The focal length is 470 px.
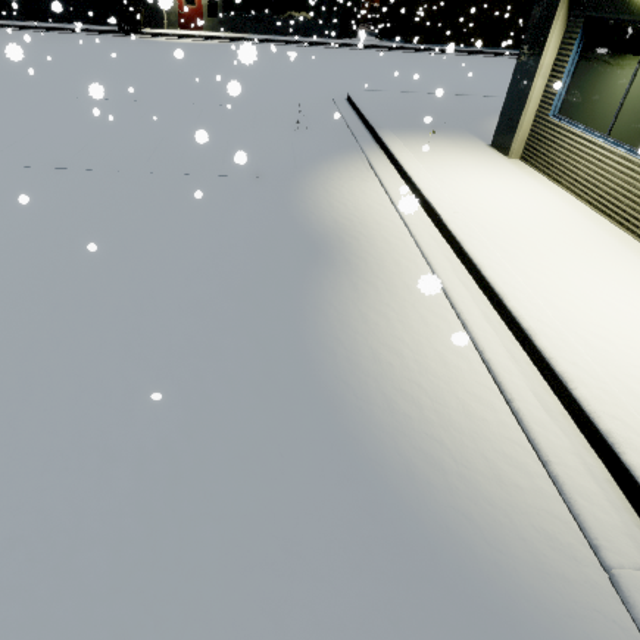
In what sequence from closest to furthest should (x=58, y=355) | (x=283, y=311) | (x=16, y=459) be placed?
(x=16, y=459)
(x=58, y=355)
(x=283, y=311)

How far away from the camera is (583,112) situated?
8.21 metres

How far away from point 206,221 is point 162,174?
7.28 ft

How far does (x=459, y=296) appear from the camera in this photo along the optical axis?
545 cm

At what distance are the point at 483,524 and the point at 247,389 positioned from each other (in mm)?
1984

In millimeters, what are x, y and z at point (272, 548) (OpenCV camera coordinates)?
(-299, 1397, 2847)

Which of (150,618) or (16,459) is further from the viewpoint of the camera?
(16,459)

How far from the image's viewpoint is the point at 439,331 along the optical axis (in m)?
4.98

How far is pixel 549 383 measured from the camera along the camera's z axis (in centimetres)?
432

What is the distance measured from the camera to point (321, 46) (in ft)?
91.0

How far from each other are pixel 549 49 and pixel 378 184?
3.69 m

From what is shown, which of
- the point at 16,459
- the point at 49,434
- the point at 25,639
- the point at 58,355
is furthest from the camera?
the point at 58,355

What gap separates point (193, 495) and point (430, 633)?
160cm

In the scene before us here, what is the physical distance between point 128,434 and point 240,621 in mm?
1551

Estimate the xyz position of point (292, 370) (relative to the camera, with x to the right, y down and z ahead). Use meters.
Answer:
(-0.27, 0.45, 4.21)

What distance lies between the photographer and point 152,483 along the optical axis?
10.2 ft

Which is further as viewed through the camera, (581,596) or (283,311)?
(283,311)

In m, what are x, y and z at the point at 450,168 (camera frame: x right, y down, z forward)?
(2.32, -2.74, 8.89)

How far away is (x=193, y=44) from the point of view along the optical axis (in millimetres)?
24959

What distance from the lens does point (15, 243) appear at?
18.3 feet

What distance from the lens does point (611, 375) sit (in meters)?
4.24

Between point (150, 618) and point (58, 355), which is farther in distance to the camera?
point (58, 355)

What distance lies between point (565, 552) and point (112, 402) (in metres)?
3.34
